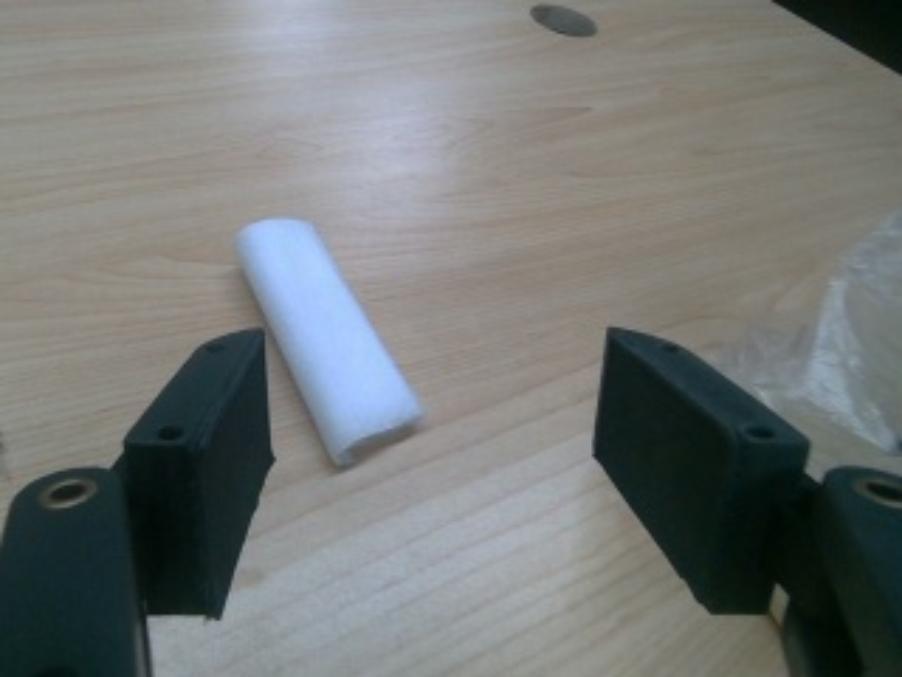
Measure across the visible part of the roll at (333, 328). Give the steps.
Actual size ≈ 3.0 cm
Edge pixels: (283, 353), (364, 313)
Size in pixels = √((364 - 283)² + (353 - 313)²) = 90 px
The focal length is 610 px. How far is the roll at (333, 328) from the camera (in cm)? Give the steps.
Depth = focal length × actual size / size in pixels = 610 × 3.0 / 90 = 20.3 cm
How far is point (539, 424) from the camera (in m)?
0.21
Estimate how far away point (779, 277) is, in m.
0.28
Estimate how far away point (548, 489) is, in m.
0.19
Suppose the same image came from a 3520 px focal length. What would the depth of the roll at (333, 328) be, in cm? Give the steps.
Depth = focal length × actual size / size in pixels = 3520 × 3.0 / 90 = 117.3 cm
